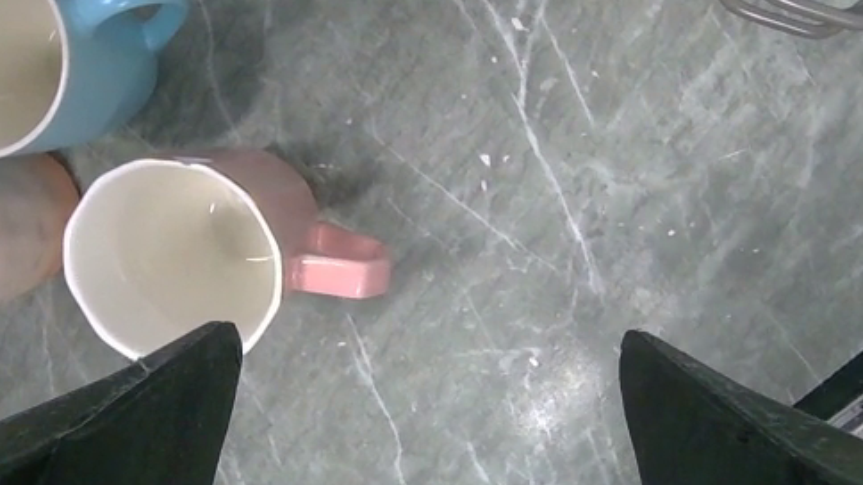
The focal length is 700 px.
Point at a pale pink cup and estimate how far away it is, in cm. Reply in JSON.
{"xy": [179, 241], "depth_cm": 33.7}
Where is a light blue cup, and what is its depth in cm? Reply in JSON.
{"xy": [0, 54], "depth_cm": 32.4}
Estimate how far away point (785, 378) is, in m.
0.371
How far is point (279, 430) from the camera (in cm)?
39.6
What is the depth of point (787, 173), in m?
0.347
